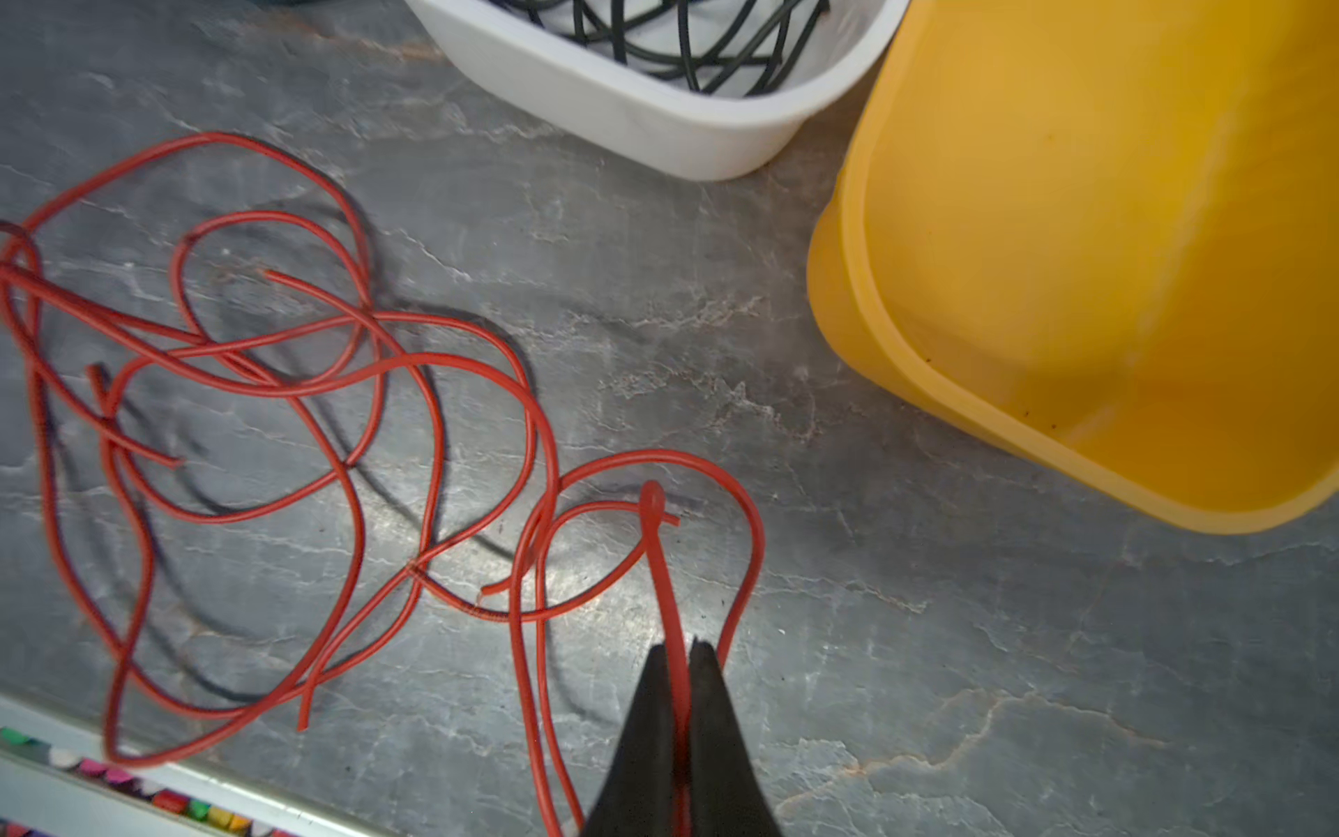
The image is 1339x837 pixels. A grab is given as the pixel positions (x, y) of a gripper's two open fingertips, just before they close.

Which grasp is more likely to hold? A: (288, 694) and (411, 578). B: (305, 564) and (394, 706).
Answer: B

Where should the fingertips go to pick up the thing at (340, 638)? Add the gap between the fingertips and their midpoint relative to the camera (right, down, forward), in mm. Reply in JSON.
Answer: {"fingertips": [[329, 600], [388, 645]], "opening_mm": 26, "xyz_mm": [-118, 76, 173]}

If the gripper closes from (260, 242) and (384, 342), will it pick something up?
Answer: Yes

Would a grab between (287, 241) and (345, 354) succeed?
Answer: Yes

